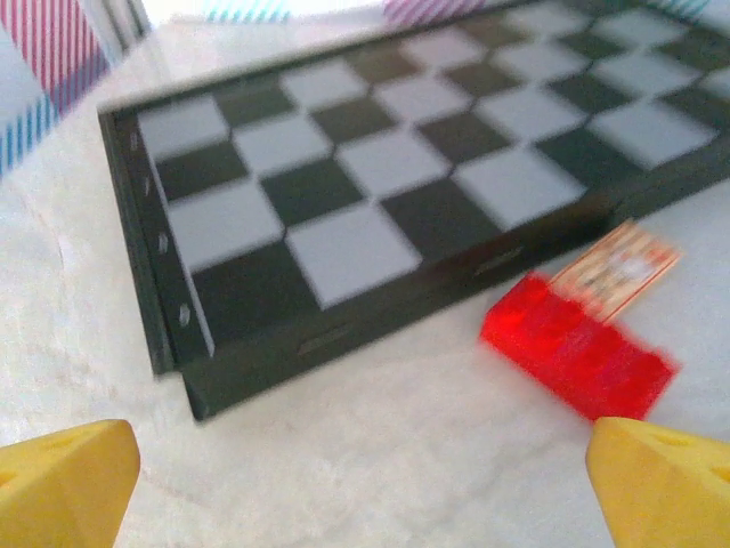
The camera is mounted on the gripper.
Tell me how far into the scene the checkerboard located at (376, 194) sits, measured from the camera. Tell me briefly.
The z-distance from the camera to the checkerboard located at (376, 194) is 0.191m.
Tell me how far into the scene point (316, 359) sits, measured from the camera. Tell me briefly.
The z-distance from the camera to point (316, 359) is 0.178m.
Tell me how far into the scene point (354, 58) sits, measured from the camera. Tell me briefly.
The z-distance from the camera to point (354, 58) is 0.268m.
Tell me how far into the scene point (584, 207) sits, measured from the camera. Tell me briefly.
The z-distance from the camera to point (584, 207) is 0.188m.
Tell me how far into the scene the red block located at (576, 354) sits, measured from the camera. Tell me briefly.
The z-distance from the camera to the red block located at (576, 354) is 0.163m.
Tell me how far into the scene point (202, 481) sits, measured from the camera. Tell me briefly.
The z-distance from the camera to point (202, 481) is 0.161m.
